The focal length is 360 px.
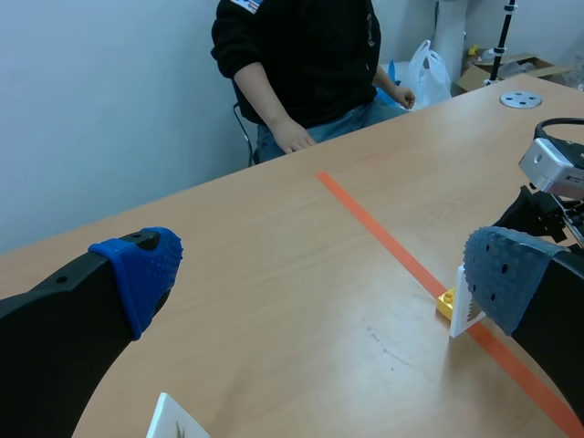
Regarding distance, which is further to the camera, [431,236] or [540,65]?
[540,65]

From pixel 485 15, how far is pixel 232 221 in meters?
2.56

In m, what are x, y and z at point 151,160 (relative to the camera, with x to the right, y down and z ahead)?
(-0.396, -0.185, 0.991)

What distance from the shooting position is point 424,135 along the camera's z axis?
2.238 ft

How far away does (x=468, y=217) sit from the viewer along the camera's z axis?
498 mm

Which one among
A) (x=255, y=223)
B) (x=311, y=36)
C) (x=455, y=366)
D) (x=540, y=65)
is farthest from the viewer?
(x=540, y=65)

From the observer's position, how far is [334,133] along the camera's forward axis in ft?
3.32

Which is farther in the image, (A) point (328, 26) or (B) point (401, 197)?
(A) point (328, 26)

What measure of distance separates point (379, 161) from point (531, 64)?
212.0cm

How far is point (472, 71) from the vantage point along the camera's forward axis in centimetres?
218.1

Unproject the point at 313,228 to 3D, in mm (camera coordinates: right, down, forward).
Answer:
(27, 3, 522)

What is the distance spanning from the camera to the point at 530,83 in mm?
796

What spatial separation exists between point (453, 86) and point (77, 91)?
2.23m

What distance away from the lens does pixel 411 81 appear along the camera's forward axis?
204.8 cm

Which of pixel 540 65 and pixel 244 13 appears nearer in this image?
pixel 244 13

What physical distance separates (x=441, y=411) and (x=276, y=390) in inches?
6.04

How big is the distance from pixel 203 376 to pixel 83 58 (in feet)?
2.52

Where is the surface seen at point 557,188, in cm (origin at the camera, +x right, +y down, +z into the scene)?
(18.8, -2.8, 25.4)

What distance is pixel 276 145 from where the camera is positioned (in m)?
1.00

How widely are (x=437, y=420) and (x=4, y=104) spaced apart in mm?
942

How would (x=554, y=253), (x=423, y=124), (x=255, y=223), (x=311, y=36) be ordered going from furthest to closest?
(x=311, y=36), (x=423, y=124), (x=255, y=223), (x=554, y=253)

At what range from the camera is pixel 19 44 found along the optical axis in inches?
27.96

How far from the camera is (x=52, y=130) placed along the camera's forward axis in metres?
0.81
